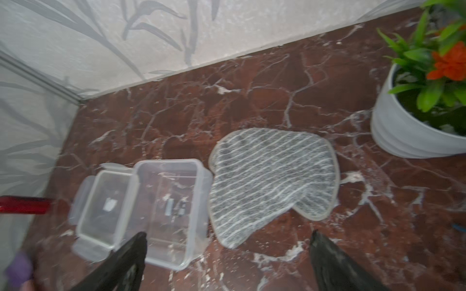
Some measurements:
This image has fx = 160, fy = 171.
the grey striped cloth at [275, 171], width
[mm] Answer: 165
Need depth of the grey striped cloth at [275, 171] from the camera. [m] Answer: 0.315
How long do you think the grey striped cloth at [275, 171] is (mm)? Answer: 242
